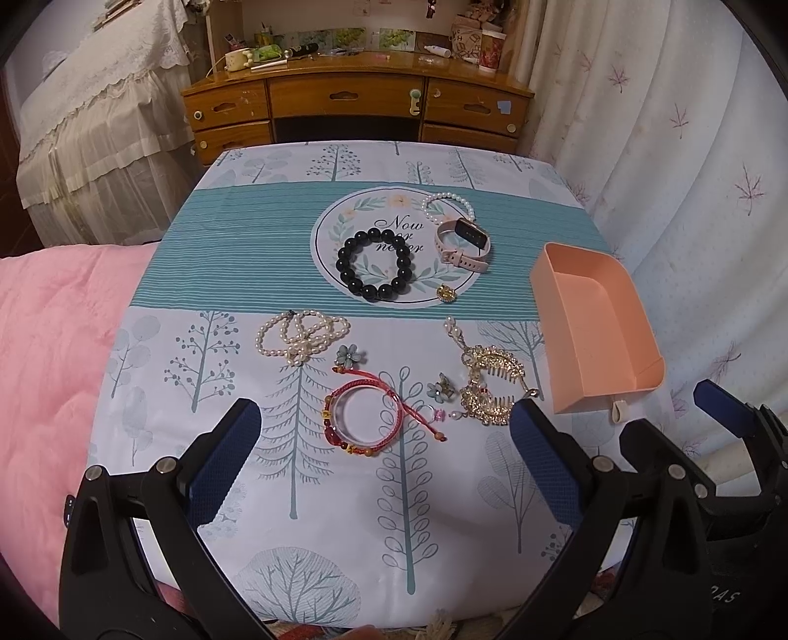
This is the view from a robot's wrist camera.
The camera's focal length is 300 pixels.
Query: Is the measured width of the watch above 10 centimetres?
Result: no
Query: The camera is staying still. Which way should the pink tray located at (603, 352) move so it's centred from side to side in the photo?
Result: left
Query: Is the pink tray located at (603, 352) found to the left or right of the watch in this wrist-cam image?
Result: right
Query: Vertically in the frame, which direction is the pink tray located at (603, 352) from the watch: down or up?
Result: down
